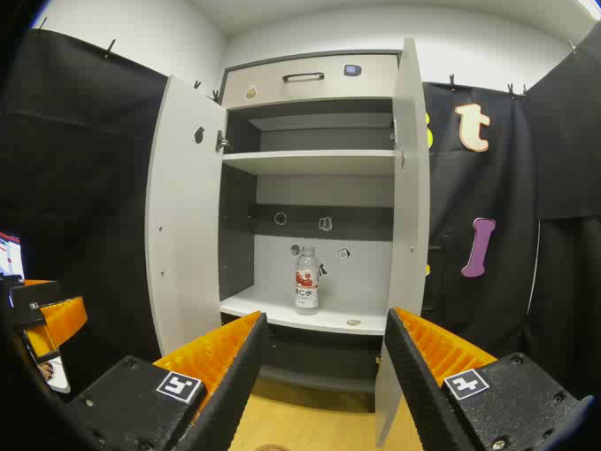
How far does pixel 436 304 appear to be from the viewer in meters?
1.062

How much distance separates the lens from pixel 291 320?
2.254ft

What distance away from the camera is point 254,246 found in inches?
39.27

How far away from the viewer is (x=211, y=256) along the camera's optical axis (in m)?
0.731

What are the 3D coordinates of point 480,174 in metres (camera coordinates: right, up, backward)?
(0.810, 0.260, -0.989)

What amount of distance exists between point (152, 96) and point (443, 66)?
137.3cm

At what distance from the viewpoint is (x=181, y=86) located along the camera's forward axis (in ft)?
1.570

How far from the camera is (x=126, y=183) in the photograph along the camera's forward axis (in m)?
0.589

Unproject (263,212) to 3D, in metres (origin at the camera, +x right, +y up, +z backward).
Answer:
(-0.138, 0.055, -0.988)

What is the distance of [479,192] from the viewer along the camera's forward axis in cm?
99.5

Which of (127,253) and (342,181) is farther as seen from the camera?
(342,181)

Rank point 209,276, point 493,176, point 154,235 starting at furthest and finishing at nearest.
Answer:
point 493,176
point 209,276
point 154,235

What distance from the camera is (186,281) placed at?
62.2cm

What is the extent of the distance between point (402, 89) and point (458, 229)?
2.808ft

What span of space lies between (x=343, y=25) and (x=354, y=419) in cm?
220.9

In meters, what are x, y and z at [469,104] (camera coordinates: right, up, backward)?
(0.820, 0.677, -0.978)

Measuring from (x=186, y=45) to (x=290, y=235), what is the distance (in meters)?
1.538

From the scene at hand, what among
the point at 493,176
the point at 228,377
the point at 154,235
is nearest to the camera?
the point at 228,377

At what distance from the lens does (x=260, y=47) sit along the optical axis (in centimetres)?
139.1

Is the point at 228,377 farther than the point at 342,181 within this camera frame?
No

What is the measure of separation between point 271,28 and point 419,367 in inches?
83.01

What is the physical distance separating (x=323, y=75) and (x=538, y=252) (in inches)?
51.14
